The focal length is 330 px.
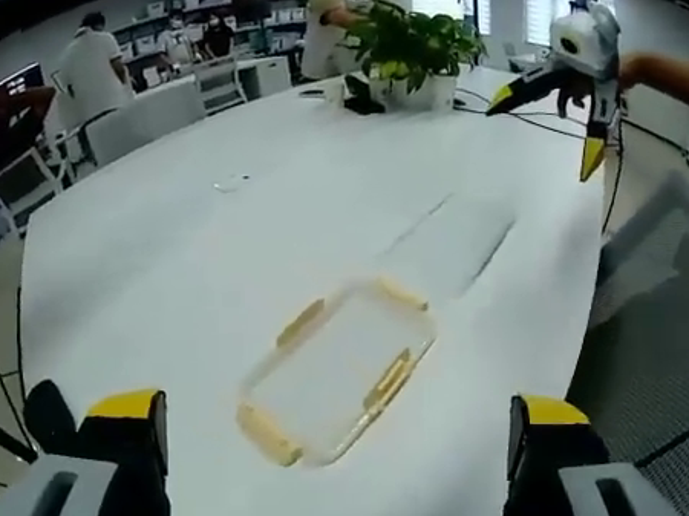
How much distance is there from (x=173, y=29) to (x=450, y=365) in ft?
17.367

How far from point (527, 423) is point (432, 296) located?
25.2 centimetres

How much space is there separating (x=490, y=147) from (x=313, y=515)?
2.296ft

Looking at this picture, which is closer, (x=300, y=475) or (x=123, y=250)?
(x=300, y=475)

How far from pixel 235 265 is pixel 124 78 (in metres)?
2.565

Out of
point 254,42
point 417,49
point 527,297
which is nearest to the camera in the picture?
point 527,297

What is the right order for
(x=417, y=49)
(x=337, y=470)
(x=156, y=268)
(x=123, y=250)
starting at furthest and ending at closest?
(x=417, y=49), (x=123, y=250), (x=156, y=268), (x=337, y=470)

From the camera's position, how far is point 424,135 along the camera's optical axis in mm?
679

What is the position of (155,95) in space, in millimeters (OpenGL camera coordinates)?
(-659, 560, -884)

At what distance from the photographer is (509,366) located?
257 mm

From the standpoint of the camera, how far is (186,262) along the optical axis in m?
0.404

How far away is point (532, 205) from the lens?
446 mm

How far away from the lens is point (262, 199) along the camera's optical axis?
0.508 m

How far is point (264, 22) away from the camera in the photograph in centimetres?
364.6

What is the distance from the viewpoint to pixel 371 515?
0.177 m

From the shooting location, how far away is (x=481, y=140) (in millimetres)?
652

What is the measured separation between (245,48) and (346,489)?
506.0 centimetres

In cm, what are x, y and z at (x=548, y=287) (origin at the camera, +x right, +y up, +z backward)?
(23.7, -3.5, -32.1)

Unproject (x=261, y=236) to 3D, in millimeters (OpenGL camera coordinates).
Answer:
(-114, 29, -431)

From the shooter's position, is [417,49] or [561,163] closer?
[561,163]

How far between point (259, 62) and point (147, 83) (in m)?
2.778

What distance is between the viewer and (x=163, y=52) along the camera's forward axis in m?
3.482

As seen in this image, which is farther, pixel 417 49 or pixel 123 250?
pixel 417 49
